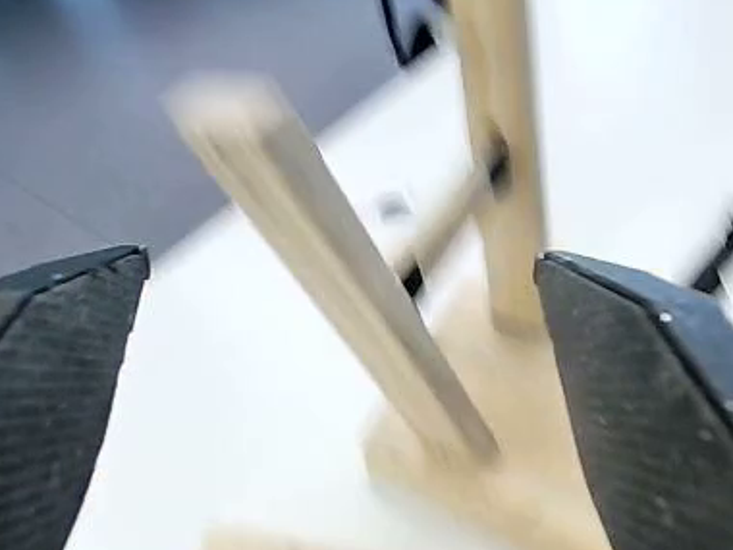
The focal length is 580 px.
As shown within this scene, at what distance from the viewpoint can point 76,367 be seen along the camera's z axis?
3.04 inches

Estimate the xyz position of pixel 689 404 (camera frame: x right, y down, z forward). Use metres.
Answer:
(0.033, 0.013, 0.061)

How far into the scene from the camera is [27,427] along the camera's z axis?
0.066 metres

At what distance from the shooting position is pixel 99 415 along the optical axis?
84 mm

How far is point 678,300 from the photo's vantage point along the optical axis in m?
0.070

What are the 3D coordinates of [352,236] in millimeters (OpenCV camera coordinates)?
(-4, -10, 156)

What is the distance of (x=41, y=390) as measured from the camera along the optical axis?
0.226 ft

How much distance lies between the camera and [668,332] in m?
0.065

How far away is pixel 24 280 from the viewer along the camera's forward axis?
0.236 ft

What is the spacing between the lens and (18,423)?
0.064m

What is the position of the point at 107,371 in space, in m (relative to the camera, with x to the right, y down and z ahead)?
(-0.038, 0.014, 0.086)

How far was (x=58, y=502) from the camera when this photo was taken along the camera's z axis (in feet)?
0.237
